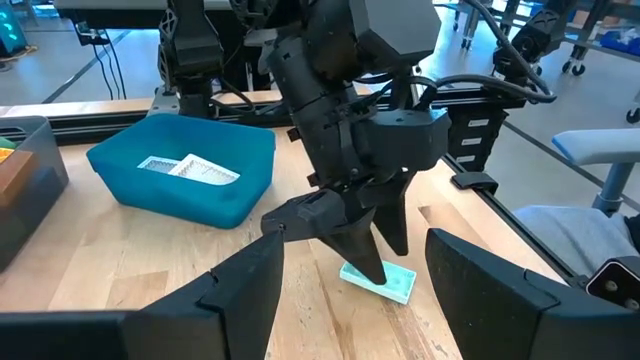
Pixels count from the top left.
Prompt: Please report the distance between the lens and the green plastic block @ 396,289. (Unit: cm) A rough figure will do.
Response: About 28 centimeters

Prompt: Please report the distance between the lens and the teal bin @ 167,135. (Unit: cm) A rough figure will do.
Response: About 45 centimeters

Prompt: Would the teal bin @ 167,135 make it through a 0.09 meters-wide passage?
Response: No

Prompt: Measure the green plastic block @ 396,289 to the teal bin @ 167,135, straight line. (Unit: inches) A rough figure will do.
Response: About 14 inches

